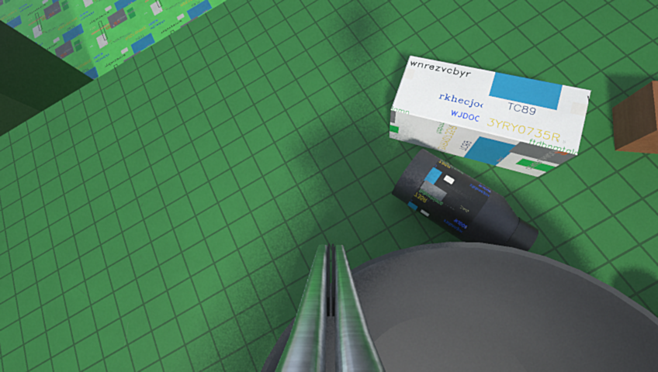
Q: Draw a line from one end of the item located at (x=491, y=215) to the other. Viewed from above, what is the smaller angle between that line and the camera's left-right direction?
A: 38°
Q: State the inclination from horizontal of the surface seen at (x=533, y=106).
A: 0°
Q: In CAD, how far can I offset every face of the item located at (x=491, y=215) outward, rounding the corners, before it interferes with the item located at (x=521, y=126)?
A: 1.3 cm
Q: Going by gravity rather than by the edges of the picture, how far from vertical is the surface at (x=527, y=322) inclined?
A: 45°
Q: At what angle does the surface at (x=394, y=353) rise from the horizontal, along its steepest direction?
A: 0°
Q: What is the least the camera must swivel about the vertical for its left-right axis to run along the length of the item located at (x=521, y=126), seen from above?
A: 21°
